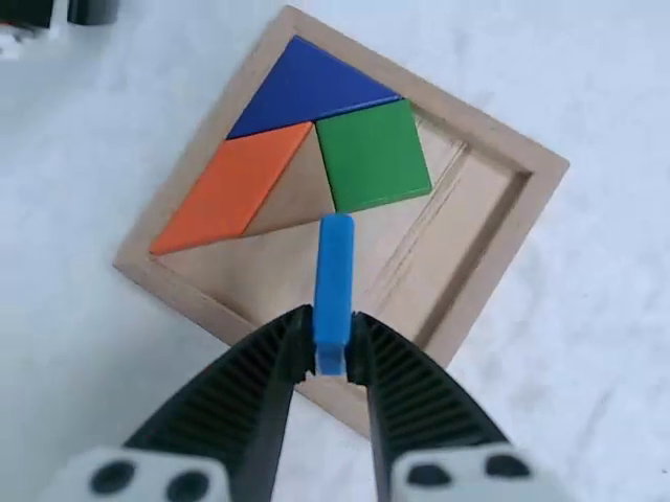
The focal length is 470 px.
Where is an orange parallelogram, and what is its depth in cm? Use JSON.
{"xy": [236, 195], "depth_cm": 18.2}
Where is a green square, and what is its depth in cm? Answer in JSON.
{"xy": [371, 158], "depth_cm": 18.0}
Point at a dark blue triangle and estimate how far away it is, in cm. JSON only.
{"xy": [309, 89], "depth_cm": 18.4}
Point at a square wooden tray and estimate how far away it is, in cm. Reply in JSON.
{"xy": [462, 117], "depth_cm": 18.4}
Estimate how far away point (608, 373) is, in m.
0.17
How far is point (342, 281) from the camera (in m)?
0.12
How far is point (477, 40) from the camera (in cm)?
19.2
